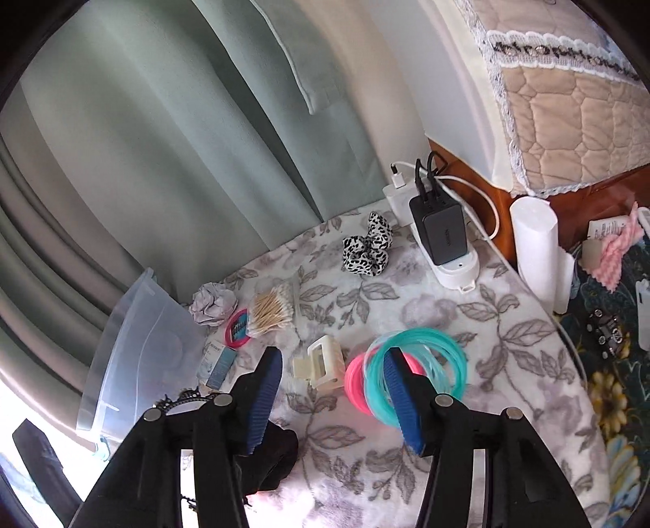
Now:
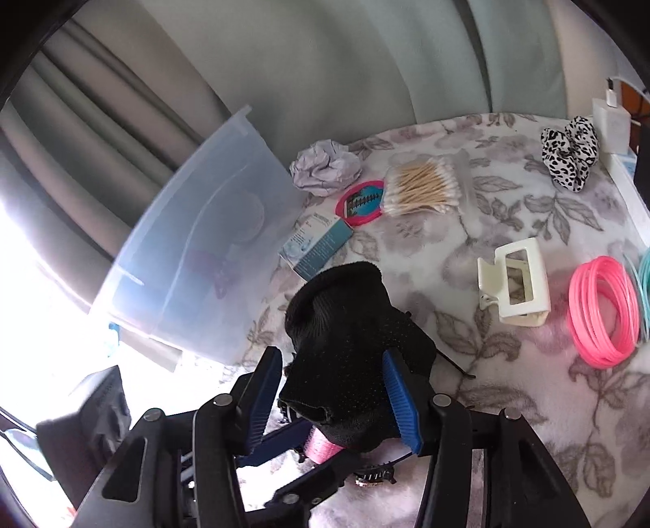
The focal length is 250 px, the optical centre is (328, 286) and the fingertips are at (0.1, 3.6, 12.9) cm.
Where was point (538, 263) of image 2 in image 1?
[327, 351]
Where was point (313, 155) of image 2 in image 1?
[201, 299]
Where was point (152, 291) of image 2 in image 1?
[124, 414]
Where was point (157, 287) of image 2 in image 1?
[126, 410]
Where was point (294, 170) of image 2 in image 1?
[192, 312]
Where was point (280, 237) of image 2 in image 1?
[197, 360]
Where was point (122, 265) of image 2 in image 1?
[104, 400]
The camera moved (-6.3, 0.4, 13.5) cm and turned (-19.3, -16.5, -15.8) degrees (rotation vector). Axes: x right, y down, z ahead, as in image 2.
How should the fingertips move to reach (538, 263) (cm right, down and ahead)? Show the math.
Same point in image 1: (327, 351)
Lens distortion: too large to triangulate
Estimated depth ~ 11.0 cm
Right of the camera ~ 12.7 cm
Down from the camera ~ -1.4 cm
From the fingertips = (right, down, depth) - fingertips = (12.7, -1.4, 11.0) - (0.1, 3.6, 12.9) = (12.6, -5.0, -1.9) cm
Between the fingers? no
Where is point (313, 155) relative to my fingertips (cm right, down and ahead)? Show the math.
Same point in image 1: (201, 299)
Lens distortion: too large to triangulate
Estimated depth ~ 28.8 cm
Right of the camera ~ -2.0 cm
Down from the camera ~ -16.7 cm
From the fingertips = (right, down, depth) - fingertips = (-2.0, -16.7, 28.8) - (0.1, 3.6, 12.9) = (-2.1, -20.3, 15.9) cm
Between the fingers? no
